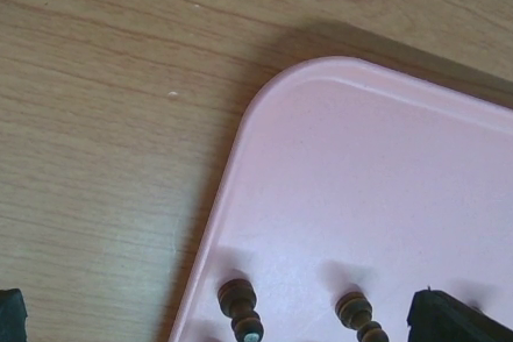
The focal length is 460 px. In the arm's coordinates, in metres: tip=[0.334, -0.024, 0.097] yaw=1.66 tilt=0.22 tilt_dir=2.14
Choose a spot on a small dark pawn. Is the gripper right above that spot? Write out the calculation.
Small dark pawn: at (237, 298)
Where the gripper would land: (175, 172)
Offset right in the picture ≈ 0.022 m
Offset up in the picture ≈ -0.053 m
Picture right, in the arm's axes = (cos(yaw), sin(yaw)) = (cos(1.66), sin(1.66)) = (-0.089, 0.996)
Picture up, in the arm's axes = (-sin(yaw), cos(yaw)) = (-0.996, -0.089)
Move = offset right · picture right + offset up · picture up = 0.022 · (-0.089, 0.996) + (-0.053) · (-0.996, -0.089) = (0.051, 0.027) m
New position = tip + move = (0.334, -0.024) + (0.051, 0.027) = (0.385, 0.003) m
Distance to move = √(0.051² + 0.027²) = 0.058 m
Lined up (within 0.02 m)? 0.058 ≥ 0.02, so no
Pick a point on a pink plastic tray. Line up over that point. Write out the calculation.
Pink plastic tray: at (390, 184)
Where the gripper would land: (175, 172)
Offset right in the picture ≈ 0.089 m
Offset up in the picture ≈ -0.011 m
Picture right, in the arm's axes = (cos(yaw), sin(yaw)) = (cos(1.66), sin(1.66)) = (-0.089, 0.996)
Picture up, in the arm's axes = (-sin(yaw), cos(yaw)) = (-0.996, -0.089)
Move = offset right · picture right + offset up · picture up = 0.089 · (-0.089, 0.996) + (-0.011) · (-0.996, -0.089) = (0.003, 0.090) m
New position = tip + move = (0.334, -0.024) + (0.003, 0.090) = (0.337, 0.066) m
Distance to move = √(0.003² + 0.090²) = 0.090 m
Already lined up (within 0.02 m)? 0.090 ≥ 0.02, so no
